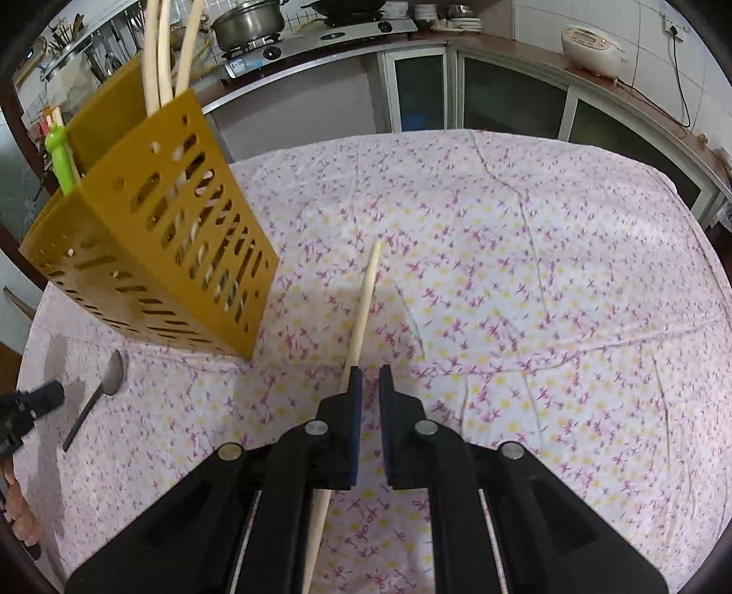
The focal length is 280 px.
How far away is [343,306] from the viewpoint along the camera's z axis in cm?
16.0

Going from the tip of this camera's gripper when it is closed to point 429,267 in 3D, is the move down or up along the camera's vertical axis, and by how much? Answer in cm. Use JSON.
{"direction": "up", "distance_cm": 5.5}

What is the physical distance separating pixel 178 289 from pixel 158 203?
3.6cm

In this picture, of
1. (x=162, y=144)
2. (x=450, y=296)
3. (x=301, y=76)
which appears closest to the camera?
(x=162, y=144)

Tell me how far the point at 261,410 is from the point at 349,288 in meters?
0.086

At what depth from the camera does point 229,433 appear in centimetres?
13.0

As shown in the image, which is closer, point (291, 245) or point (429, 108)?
point (291, 245)

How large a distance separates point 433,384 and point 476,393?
22mm

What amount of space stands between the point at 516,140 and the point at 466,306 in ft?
0.686

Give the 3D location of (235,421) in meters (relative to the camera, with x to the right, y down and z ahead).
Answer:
(-0.072, 0.067, 0.133)

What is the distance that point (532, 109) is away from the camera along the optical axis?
682 mm

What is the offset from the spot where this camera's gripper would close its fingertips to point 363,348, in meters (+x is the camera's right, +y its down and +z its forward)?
(-0.003, -0.011, 0.017)

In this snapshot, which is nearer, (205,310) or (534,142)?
(205,310)

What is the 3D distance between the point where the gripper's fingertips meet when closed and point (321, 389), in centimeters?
2.7

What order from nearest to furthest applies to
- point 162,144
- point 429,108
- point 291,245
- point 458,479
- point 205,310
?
point 458,479, point 162,144, point 205,310, point 291,245, point 429,108

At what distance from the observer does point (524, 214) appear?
174 millimetres

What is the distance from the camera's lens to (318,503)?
10.5 centimetres

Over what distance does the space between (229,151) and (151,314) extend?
2.728 ft

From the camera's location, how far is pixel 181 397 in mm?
143

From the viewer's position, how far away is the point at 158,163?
0.076 meters

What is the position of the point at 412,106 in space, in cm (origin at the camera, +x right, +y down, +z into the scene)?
(18.0, -76.5, 91.2)

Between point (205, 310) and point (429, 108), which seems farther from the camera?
point (429, 108)

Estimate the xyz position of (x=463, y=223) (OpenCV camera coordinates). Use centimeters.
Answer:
(6.5, -5.1, 17.7)

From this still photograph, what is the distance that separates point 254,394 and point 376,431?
6.9cm

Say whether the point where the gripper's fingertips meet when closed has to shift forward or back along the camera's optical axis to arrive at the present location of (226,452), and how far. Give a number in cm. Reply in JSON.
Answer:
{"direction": "back", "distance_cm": 7.1}

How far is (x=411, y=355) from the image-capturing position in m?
0.140

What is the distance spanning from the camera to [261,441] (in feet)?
0.414
